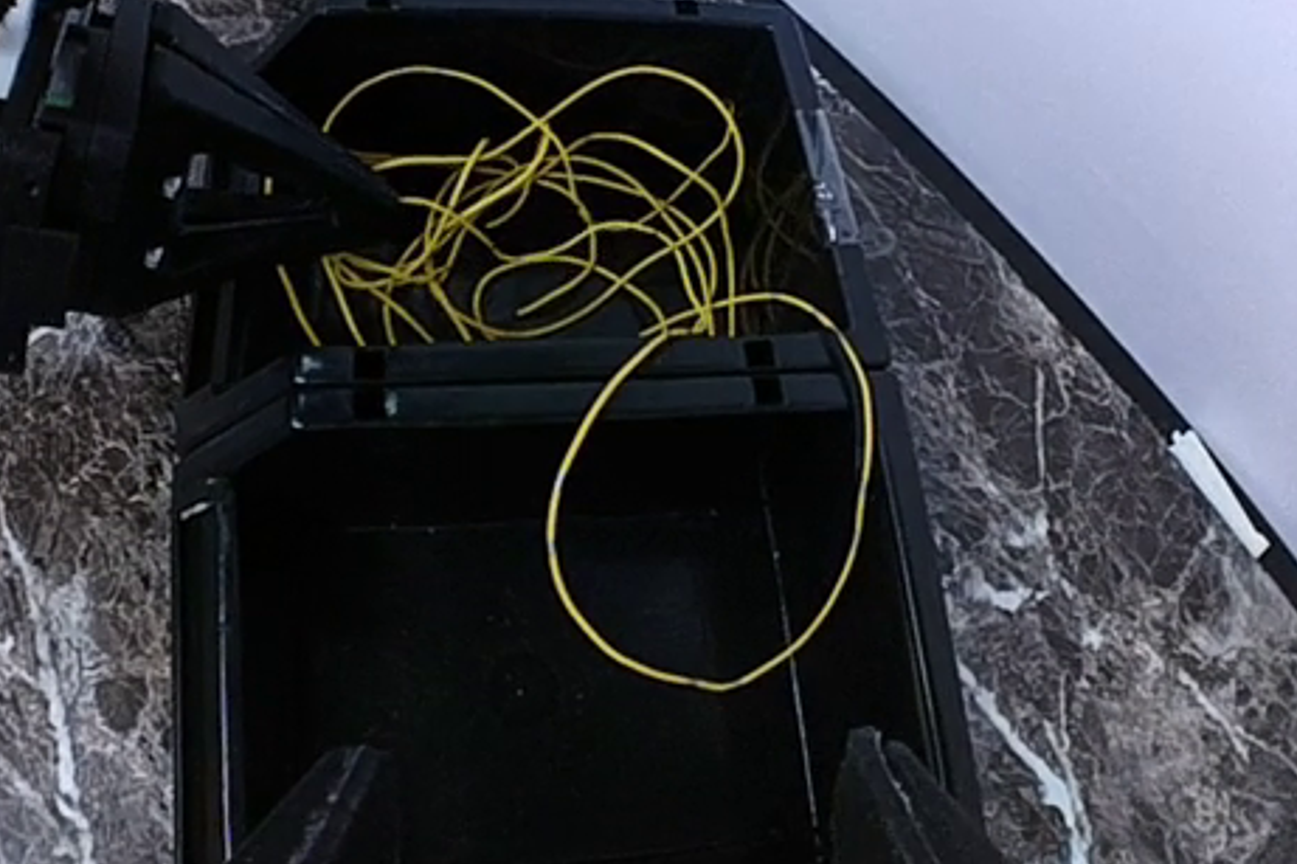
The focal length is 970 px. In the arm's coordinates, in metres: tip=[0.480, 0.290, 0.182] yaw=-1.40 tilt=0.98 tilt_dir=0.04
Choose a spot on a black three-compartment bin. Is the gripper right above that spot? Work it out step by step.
Black three-compartment bin: pixel (592, 809)
Going straight down, the gripper lands at: (499, 801)
Offset right in the image ≈ 0.024 m
Offset up in the image ≈ -0.002 m
Image right, in the arm's axes = (cos(yaw), sin(yaw)) = (cos(-1.40), sin(-1.40)) = (0.170, -0.985)
Image up, in the arm's axes = (-sin(yaw), cos(yaw)) = (0.985, 0.170)
Move = offset right × image right + offset up × image up = 0.024 × (0.170, -0.985) + (-0.002) × (0.985, 0.170) = (0.002, -0.024) m
Goal = tip + move = (0.480, 0.290) + (0.002, -0.024) = (0.482, 0.266) m
Length of the move = √(0.002² + (-0.024)²) = 0.024 m
Lined up (within 0.02 m)? 0.024 ≥ 0.02, so no
